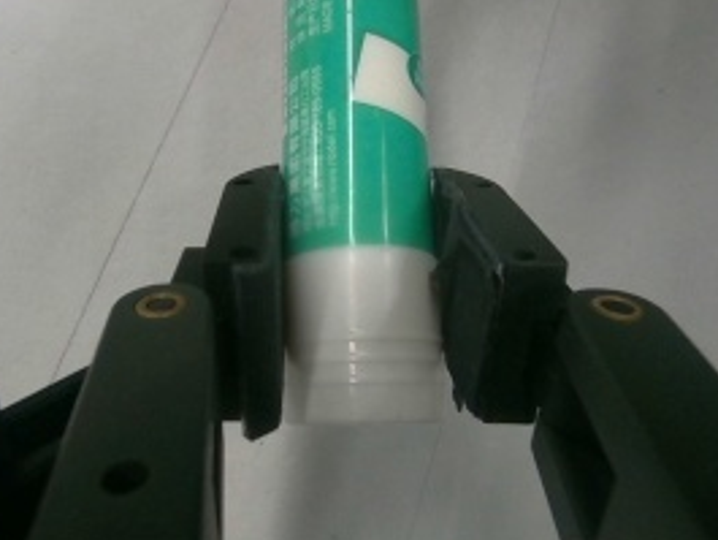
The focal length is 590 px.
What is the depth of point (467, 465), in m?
0.135
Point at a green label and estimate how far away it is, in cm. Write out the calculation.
Pixel: (353, 104)
Edges: (285, 103), (420, 98)
Span in pixels = √((420 - 285)² + (103 - 98)²) = 135 px
True span ≈ 2.0 cm
Depth = focal length × true span / span in pixels = 590 × 2.0 / 135 = 8.7 cm
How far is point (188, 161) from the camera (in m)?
0.159
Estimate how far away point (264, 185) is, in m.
0.089
